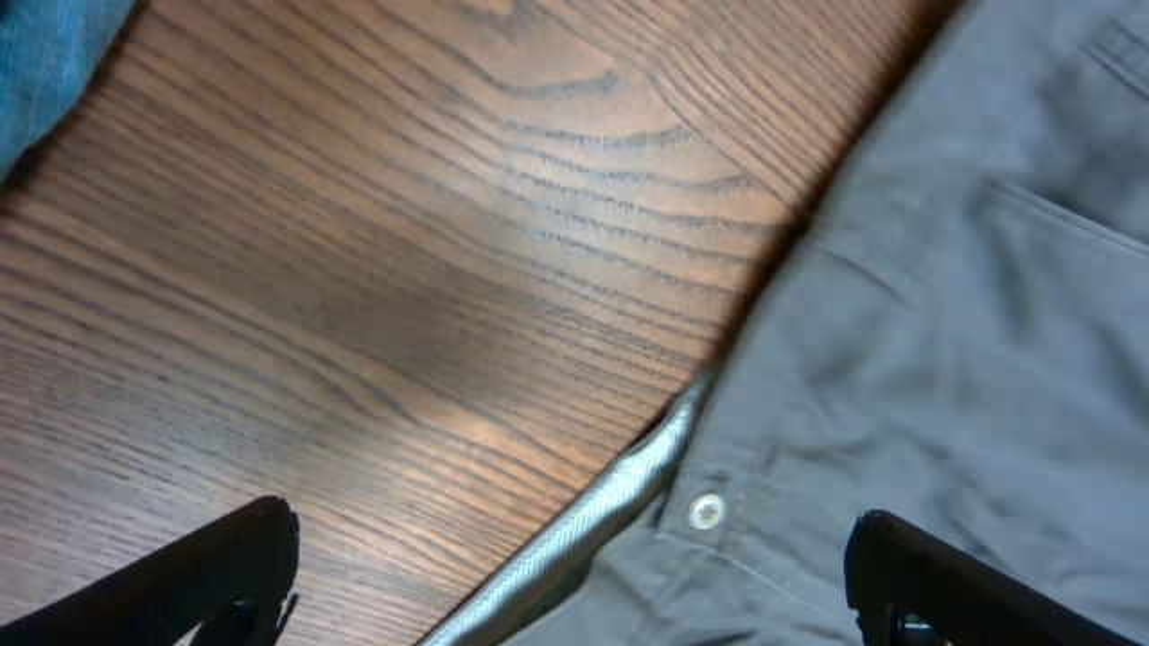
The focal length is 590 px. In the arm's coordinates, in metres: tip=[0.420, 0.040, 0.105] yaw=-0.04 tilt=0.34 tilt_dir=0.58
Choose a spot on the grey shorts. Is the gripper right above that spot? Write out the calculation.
Grey shorts: pixel (930, 393)
Where the gripper would land: (481, 341)
Gap right in the picture ≈ 0.197 m
Gap up in the picture ≈ -0.036 m
Picture right, in the arm's axes = (cos(yaw), sin(yaw)) = (cos(-0.04), sin(-0.04)) = (0.999, -0.040)
Picture up, in the arm's axes = (-sin(yaw), cos(yaw)) = (0.040, 0.999)
Move = gap right × picture right + gap up × picture up = 0.197 × (0.999, -0.040) + (-0.036) × (0.040, 0.999) = (0.195, -0.044) m
Target = tip + move = (0.420, 0.040) + (0.195, -0.044) = (0.615, -0.004) m
Distance to move = √(0.195² + (-0.044)²) = 0.200 m
Lined up (within 0.02 m)? 0.200 ≥ 0.02, so no
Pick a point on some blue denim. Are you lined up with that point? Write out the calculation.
Blue denim: pixel (58, 33)
Where the gripper would land: (481, 341)
Gap right in the picture ≈ -0.095 m
Gap up in the picture ≈ 0.085 m
Picture right, in the arm's axes = (cos(yaw), sin(yaw)) = (cos(-0.04), sin(-0.04)) = (0.999, -0.040)
Picture up, in the arm's axes = (-sin(yaw), cos(yaw)) = (0.040, 0.999)
Move = gap right × picture right + gap up × picture up = -0.095 × (0.999, -0.040) + 0.085 × (0.040, 0.999) = (-0.092, 0.089) m
Target = tip + move = (0.420, 0.040) + (-0.092, 0.089) = (0.328, 0.129) m
Distance to move = √((-0.092)² + 0.089²) = 0.128 m
Lined up (within 0.02 m)? 0.128 ≥ 0.02, so no
